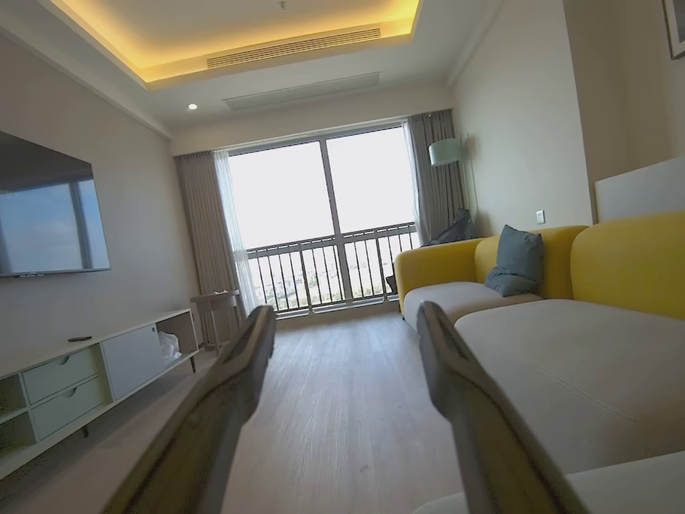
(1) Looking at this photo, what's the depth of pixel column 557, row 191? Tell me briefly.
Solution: 2.05 metres or so.
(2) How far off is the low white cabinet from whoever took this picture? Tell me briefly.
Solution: Somewhere near 1.55 metres.
